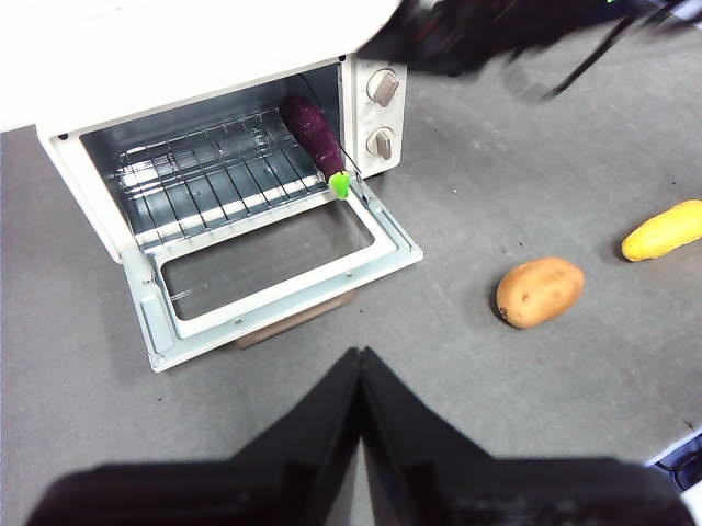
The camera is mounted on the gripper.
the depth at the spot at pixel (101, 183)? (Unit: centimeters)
47.0 centimeters
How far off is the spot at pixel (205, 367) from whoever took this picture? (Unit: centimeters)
50.8 centimeters
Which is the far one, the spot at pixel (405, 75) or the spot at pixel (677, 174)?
the spot at pixel (677, 174)
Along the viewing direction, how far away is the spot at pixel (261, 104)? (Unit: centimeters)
68.3 centimeters
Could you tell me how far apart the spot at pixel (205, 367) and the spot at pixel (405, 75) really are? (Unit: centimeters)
37.5 centimeters
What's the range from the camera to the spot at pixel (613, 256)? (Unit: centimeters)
58.9 centimeters
